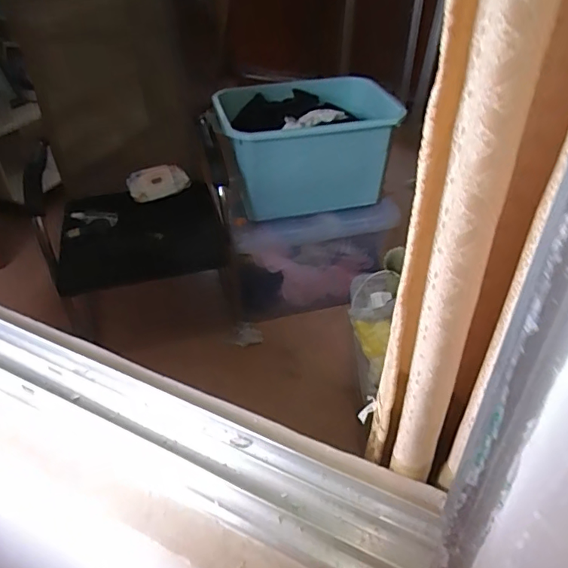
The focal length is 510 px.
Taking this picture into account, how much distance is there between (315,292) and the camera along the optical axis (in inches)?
72.72

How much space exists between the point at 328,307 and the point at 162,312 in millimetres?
620

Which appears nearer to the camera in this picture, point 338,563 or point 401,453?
point 338,563

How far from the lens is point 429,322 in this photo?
33.4 centimetres

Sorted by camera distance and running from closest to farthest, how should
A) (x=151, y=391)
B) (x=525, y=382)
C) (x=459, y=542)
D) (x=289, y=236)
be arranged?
1. (x=525, y=382)
2. (x=459, y=542)
3. (x=151, y=391)
4. (x=289, y=236)

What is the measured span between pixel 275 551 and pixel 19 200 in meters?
2.377

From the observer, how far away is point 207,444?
18.90 inches

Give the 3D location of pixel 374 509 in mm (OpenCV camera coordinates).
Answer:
(74, 185, 422)

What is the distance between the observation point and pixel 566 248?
15.3cm

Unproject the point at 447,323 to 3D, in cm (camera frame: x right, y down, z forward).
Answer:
(10.5, 2.5, 32.9)

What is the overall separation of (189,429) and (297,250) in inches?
50.62

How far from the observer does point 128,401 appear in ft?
1.699

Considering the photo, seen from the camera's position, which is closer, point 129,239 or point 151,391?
point 151,391

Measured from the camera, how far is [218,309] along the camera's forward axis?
1804 millimetres

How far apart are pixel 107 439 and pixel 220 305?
1307 millimetres

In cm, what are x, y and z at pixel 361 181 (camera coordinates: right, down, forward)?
(25.4, -33.5, 167.4)

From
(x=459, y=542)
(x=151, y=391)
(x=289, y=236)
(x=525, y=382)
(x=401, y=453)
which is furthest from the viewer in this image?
(x=289, y=236)

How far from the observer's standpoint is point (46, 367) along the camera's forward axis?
55.7 cm

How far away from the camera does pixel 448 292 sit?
1.027 ft

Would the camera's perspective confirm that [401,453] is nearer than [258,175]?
Yes

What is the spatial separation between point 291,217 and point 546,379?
1.556 meters

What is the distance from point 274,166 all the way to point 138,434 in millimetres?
1256

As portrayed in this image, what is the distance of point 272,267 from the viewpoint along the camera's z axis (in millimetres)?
1746
